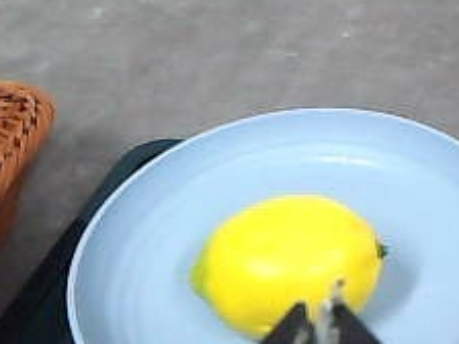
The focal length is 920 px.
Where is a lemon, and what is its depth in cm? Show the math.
Position in the image: (281, 252)
Edge pixels: (193, 285), (375, 239)
Size in pixels = √((375 - 193)² + (285 - 239)²) = 188 px
Real size ≈ 7.6 cm
Depth = focal length · real size / size in pixels = 920 · 7.6 / 188 = 37.2 cm
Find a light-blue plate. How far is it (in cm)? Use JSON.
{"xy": [445, 306], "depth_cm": 39.2}
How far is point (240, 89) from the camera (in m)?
0.556
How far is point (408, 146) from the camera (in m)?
0.450
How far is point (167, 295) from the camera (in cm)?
41.0
